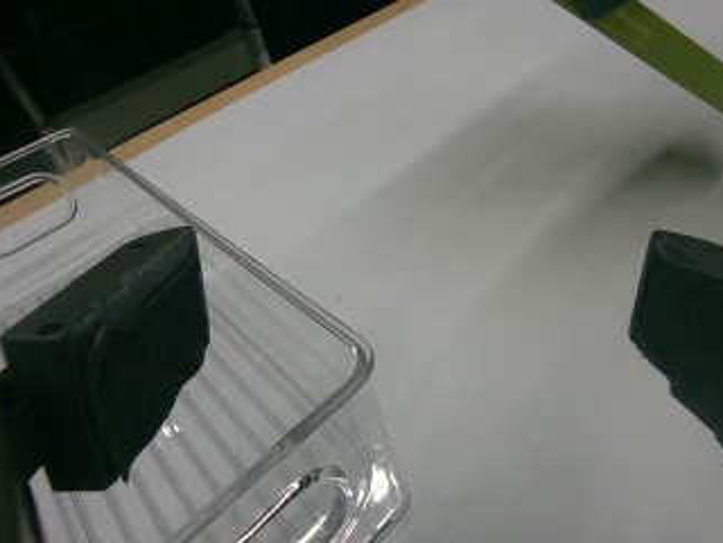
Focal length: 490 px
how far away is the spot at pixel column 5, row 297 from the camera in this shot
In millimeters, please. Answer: About 300 millimeters
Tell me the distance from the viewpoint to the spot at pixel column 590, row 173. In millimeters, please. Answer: About 264 millimeters
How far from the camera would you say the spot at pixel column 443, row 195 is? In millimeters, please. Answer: About 279 millimeters
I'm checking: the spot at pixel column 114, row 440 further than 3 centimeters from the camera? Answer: Yes
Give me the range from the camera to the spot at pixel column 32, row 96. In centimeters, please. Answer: About 143.0 centimeters
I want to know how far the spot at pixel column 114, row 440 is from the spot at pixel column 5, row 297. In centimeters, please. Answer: About 29.4 centimeters
